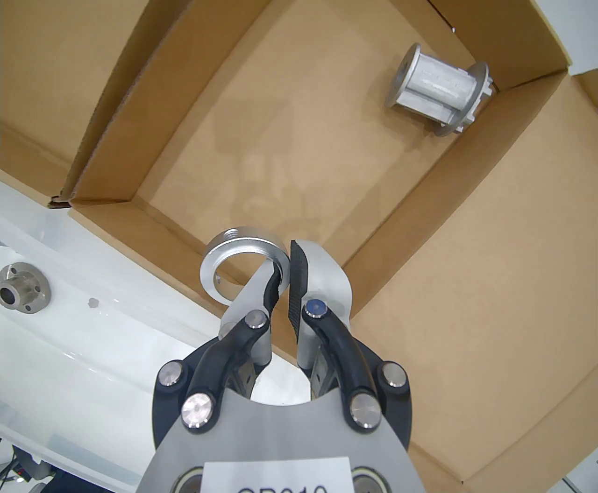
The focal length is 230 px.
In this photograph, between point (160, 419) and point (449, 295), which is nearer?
point (160, 419)

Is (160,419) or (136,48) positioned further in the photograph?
(136,48)

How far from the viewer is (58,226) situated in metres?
0.21

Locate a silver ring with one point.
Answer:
[243, 267]

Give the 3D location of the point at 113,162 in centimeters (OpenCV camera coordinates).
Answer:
(-12.9, -6.1, 15.3)

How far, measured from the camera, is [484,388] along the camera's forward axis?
0.18m

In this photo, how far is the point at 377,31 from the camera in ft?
0.58

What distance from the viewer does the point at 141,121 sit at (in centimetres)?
14.9

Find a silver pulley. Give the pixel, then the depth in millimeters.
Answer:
[438,95], 152 millimeters

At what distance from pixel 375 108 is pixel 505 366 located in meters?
0.25

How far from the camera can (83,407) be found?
0.26 meters

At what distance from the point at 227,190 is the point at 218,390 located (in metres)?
0.18

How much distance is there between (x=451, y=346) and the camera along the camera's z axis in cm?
17.5

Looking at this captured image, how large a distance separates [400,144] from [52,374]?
472mm

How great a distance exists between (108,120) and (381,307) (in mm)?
229

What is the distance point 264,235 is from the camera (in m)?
0.12

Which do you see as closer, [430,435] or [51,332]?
[430,435]

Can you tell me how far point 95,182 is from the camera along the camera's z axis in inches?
5.92

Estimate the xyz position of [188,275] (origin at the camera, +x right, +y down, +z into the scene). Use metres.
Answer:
(-0.085, 0.023, 0.179)
